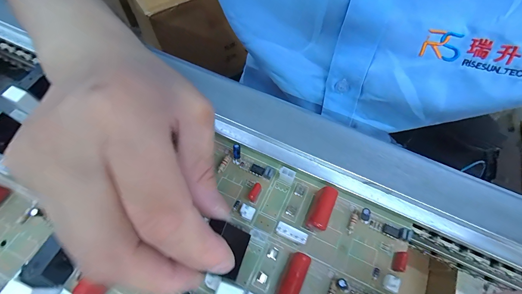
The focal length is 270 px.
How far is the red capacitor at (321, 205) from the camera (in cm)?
17.3
